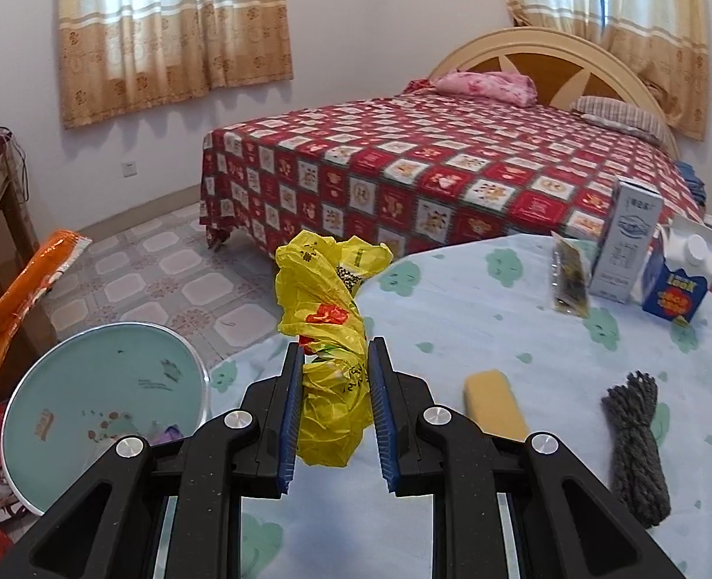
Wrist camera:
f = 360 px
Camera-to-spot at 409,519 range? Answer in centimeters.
17.3 centimeters
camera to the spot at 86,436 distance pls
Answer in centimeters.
31.0 centimeters
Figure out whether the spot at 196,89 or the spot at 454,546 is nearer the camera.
The spot at 454,546
